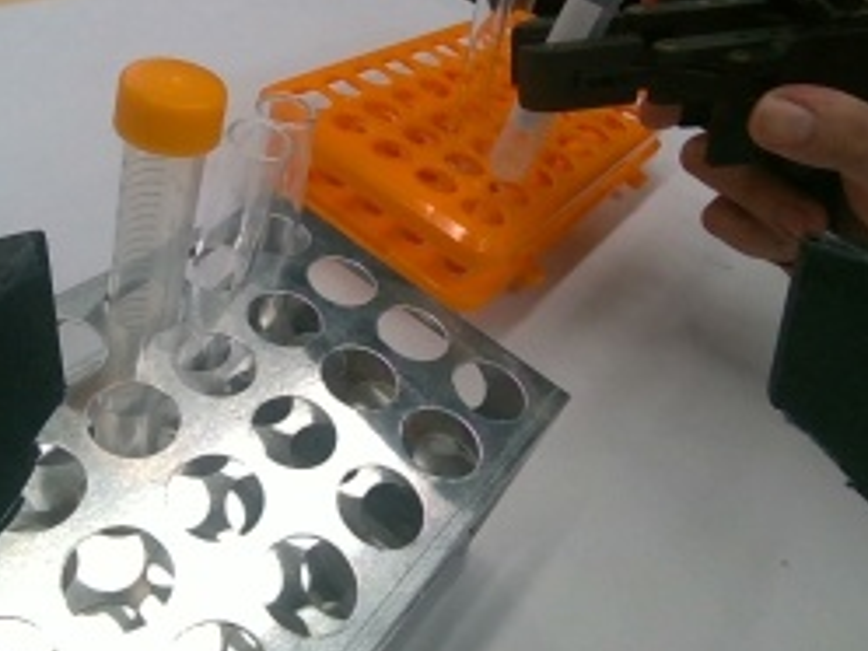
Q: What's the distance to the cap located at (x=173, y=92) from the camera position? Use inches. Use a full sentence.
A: From where the picture was taken, the cap located at (x=173, y=92) is about 5.6 in away.
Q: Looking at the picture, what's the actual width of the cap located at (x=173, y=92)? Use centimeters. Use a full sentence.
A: From the image, the width of the cap located at (x=173, y=92) is estimated at 2.0 cm.
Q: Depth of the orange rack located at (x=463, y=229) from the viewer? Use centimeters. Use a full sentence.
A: Measured from the camera, the orange rack located at (x=463, y=229) is 27.9 cm away.
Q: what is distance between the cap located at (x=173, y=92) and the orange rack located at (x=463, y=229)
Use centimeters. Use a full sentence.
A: A string stretched from the cap located at (x=173, y=92) to the orange rack located at (x=463, y=229) would measure 15.8 cm.
